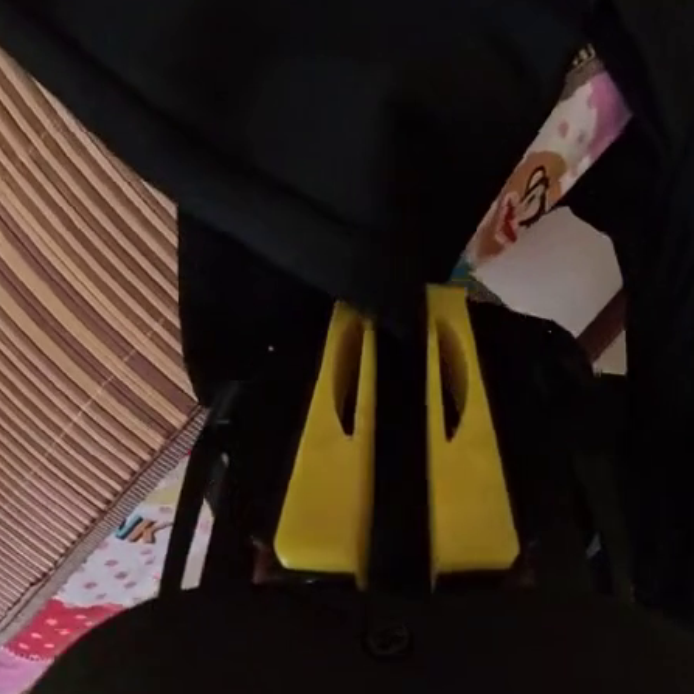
Query: distance from the spot at (117, 269) to the spot at (41, 319)? I need it in cm. No need to be exact. Reply in plain English.
Result: ~5 centimetres
Query: If I'm looking through this camera, how far away is the spot at (149, 256)? I need it in cm. No need to be exact. Reply in plain English.
Result: About 21 centimetres from the camera.
Query: Distance of the spot at (45, 315) relative to the spot at (149, 289)? I need it in cm. No need to be exact. Reply in plain English.
Result: Around 6 centimetres, point to point.
Query: i need the depth for the spot at (41, 319)
I need it in cm. No need to be exact. Reply in plain English.
Result: The depth is 20 centimetres.
Query: How far is the spot at (149, 256) away from the spot at (87, 382)? I need it in cm. No need to be exact. Reply in plain English.
Result: About 8 centimetres apart.
Query: What distance separates the spot at (117, 269) from the camera? I need it in cm. No need to be exact. Reply in plain English.
Result: That's 20 centimetres.
Query: Find the depth of the spot at (149, 289). I need it in cm. No need to be exact. Reply in plain English.
Result: 21 centimetres from the camera.
Query: Find the distance between the spot at (45, 315) and the camera. I need it in cm. No need to be exact. Reply in plain English.
Result: Close to 20 centimetres.
